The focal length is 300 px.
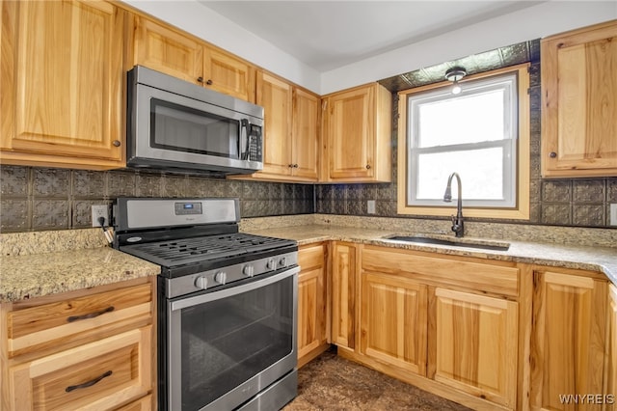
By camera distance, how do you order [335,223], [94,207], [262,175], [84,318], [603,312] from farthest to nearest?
1. [335,223]
2. [262,175]
3. [94,207]
4. [603,312]
5. [84,318]

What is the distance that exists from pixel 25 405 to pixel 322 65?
8.86ft

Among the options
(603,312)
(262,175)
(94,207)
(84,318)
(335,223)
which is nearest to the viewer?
(84,318)

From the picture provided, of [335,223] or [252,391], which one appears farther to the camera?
[335,223]

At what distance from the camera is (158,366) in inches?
48.6

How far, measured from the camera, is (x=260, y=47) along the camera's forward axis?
7.09ft

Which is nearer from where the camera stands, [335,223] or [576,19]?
[576,19]

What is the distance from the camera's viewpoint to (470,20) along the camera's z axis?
1901 millimetres

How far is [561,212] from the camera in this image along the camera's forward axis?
1.89 meters

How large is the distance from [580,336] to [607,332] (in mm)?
99

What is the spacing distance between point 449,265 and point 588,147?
0.96 m

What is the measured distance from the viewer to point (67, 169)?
5.00 feet

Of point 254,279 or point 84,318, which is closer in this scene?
point 84,318

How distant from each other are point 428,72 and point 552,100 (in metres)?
0.82

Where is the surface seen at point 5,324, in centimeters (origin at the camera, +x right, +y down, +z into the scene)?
(-93, 36, 90)

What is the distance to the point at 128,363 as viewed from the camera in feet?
3.81

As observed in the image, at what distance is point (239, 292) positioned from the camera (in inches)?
56.5

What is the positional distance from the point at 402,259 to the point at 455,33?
1560 millimetres

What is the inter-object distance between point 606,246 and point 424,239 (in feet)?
3.38

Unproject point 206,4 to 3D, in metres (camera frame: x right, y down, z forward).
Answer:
(-0.62, -1.22, 1.79)

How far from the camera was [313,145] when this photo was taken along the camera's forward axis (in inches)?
103

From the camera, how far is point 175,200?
1.83 m

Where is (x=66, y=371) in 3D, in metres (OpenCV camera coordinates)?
(-0.83, 0.57, 1.01)
